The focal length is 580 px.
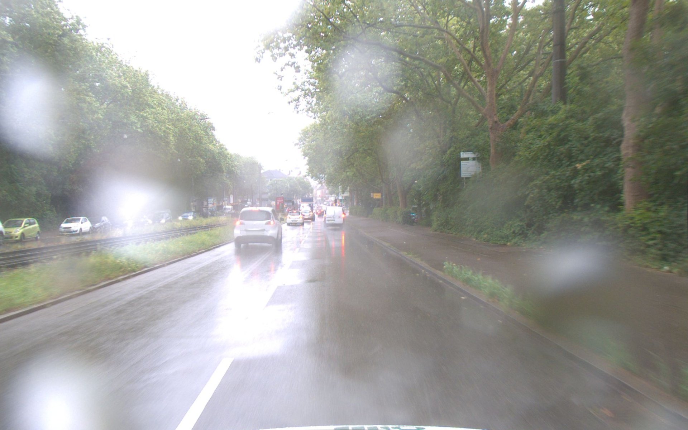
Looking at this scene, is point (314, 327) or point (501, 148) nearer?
point (314, 327)

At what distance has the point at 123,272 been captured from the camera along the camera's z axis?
13.4 meters

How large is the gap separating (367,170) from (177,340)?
71889mm

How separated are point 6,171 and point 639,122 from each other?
4547 centimetres

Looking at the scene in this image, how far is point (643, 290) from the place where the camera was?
9.35m

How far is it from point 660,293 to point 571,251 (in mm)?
7472

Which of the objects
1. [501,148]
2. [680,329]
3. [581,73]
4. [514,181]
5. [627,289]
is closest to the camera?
[680,329]

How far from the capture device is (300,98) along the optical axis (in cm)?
5155

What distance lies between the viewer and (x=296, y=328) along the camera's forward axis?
7572mm

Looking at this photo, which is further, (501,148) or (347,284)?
(501,148)

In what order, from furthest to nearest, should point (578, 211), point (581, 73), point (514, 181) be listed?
point (514, 181) → point (578, 211) → point (581, 73)

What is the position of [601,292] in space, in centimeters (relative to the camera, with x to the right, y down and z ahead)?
(409, 126, 939)

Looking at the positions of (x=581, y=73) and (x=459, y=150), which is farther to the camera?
(x=459, y=150)

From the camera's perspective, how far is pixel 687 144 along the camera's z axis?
11.3m

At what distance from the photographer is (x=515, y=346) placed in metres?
8.33

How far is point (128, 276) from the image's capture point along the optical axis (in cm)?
1321

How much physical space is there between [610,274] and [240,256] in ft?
49.2

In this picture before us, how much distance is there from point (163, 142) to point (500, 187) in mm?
48280

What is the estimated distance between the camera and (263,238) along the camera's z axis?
908 inches

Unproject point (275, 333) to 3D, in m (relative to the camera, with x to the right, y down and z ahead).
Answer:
(-0.91, 1.42, 7.10)

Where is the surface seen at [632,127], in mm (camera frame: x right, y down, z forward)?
(6819, -1935, 13966)

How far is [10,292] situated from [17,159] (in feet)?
161

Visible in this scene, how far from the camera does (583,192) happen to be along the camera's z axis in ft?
52.7
